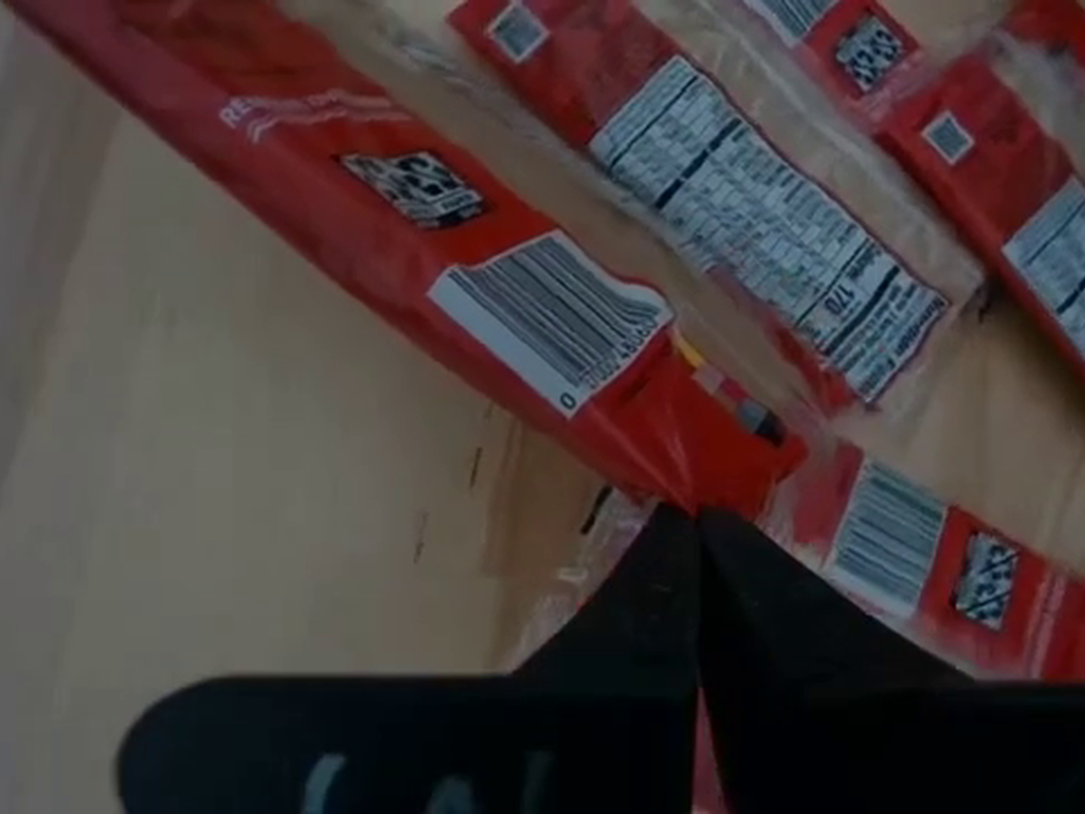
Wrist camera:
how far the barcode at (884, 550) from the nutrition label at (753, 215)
3.8 inches.
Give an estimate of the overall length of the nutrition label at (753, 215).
4.2 inches.
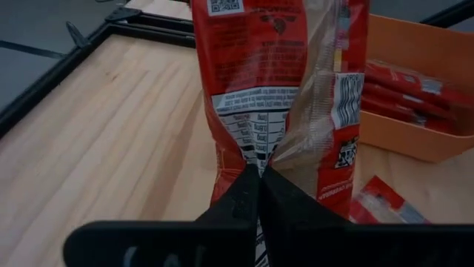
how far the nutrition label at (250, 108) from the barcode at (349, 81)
2.1 inches.
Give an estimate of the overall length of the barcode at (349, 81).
1.0 inches.
